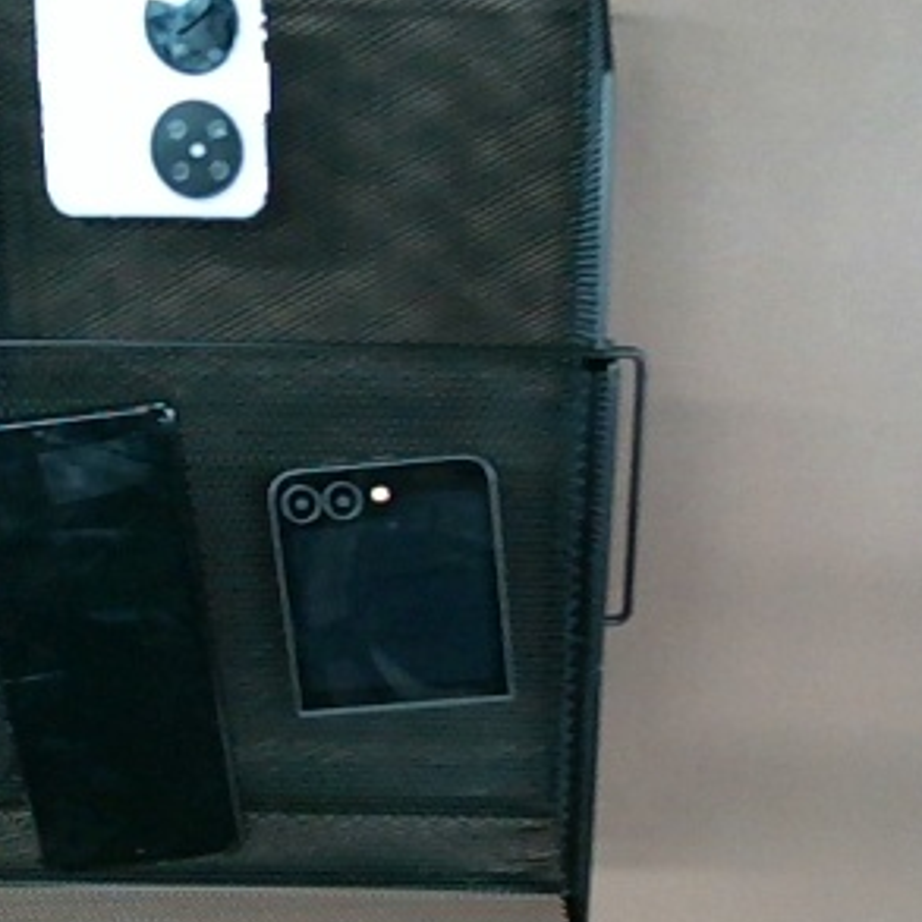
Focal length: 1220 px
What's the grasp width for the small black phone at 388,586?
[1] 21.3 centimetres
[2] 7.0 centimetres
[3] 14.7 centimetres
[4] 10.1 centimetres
[2]
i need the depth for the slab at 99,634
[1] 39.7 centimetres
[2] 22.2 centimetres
[1]
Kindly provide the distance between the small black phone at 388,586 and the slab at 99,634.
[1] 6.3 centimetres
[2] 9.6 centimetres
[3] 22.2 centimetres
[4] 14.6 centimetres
[2]
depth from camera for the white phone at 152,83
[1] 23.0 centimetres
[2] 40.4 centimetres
[2]
